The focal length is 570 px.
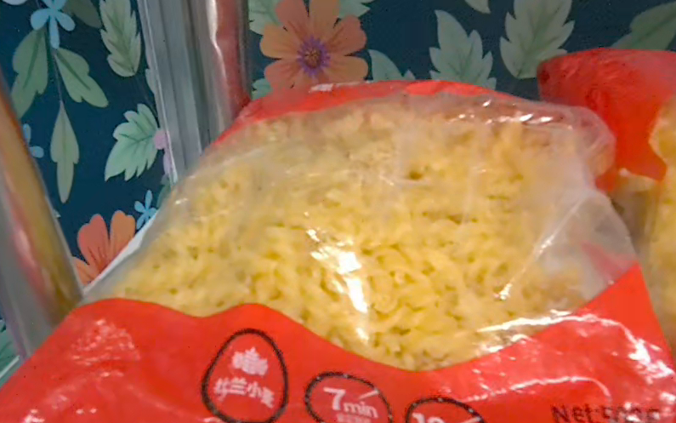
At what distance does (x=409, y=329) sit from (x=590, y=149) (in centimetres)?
8.3

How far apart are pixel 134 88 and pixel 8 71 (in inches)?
4.90

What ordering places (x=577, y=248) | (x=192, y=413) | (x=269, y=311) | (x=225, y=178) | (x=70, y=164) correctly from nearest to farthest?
(x=192, y=413) < (x=269, y=311) < (x=577, y=248) < (x=225, y=178) < (x=70, y=164)

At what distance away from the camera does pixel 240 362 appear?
123 mm

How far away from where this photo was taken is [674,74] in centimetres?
22.6

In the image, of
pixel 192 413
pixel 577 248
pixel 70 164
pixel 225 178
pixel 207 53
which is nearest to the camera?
pixel 192 413

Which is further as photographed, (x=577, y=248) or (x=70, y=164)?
(x=70, y=164)

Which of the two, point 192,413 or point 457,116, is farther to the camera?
point 457,116

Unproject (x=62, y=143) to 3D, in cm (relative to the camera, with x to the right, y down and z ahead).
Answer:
(-18.9, -4.1, 39.4)

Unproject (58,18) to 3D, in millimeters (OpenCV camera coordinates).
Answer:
(-181, -112, 385)

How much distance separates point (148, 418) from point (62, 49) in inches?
13.34

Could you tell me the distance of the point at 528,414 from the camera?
134 mm

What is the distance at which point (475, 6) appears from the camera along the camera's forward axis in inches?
16.90

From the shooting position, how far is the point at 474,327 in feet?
0.490

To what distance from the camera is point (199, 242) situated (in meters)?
0.158

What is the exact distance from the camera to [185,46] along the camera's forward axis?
0.478 metres

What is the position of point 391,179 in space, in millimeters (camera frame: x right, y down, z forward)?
(16, -8, 178)

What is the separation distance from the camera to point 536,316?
0.484 ft

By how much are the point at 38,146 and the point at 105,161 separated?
68 millimetres

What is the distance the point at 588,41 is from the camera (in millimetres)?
418

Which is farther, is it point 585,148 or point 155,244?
point 585,148

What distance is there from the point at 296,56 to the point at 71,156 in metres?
0.188

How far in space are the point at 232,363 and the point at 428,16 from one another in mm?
366
